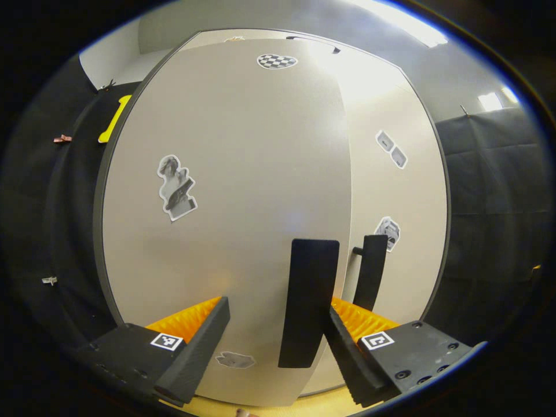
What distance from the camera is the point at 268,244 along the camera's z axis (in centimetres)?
15.4

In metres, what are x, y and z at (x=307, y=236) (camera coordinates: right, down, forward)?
(0.025, 0.027, 0.155)

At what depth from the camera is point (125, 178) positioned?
0.491 feet

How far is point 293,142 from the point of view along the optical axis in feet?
0.535

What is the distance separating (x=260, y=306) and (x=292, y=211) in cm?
10.4

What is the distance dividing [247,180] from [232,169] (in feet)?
0.060

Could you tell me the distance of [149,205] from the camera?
151mm

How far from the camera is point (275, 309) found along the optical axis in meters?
0.149

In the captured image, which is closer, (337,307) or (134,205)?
(337,307)

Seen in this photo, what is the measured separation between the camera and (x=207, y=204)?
0.506 ft

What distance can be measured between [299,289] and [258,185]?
0.102m

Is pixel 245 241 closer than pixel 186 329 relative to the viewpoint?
No

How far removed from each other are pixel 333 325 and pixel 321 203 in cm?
11.2

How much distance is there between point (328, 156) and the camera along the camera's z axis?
0.163 m

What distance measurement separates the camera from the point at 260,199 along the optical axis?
15.7 centimetres

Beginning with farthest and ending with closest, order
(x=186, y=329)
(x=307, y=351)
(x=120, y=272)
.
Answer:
(x=120, y=272) > (x=307, y=351) > (x=186, y=329)

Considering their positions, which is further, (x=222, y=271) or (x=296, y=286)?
(x=222, y=271)

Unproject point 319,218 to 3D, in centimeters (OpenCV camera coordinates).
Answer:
(3.7, 1.0, 15.8)

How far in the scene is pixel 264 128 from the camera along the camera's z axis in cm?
16.3

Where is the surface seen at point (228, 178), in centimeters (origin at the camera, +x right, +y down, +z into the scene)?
(-4.3, -3.0, 15.7)

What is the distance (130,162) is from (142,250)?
11.1 centimetres

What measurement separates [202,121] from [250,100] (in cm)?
5.7

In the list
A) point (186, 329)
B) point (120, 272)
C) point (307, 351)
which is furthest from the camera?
point (120, 272)
